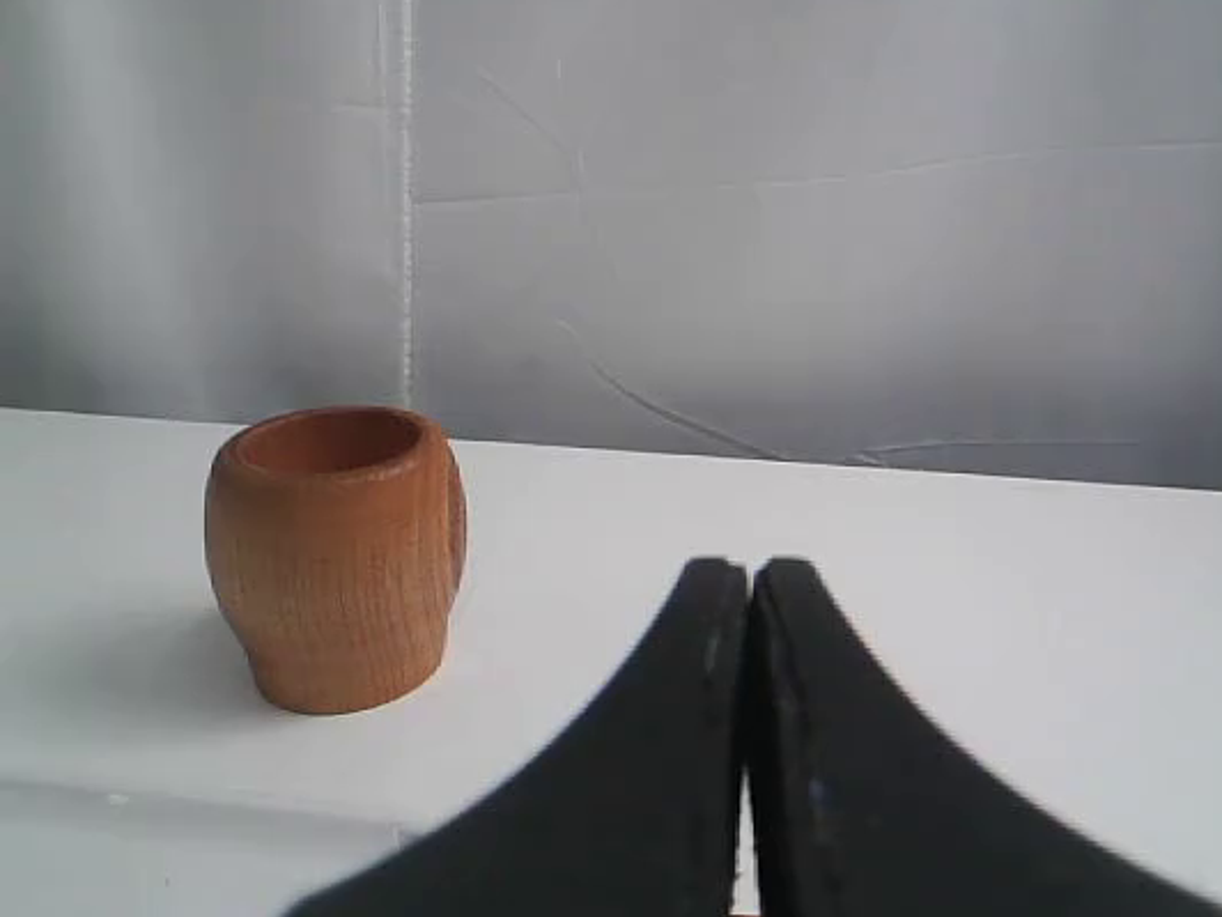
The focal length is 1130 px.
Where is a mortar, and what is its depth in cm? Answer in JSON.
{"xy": [338, 555], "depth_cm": 44.9}
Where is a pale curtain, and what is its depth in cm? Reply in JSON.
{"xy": [871, 152], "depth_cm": 76.8}
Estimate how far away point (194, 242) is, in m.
0.824
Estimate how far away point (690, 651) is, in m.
0.094
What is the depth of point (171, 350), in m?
0.857
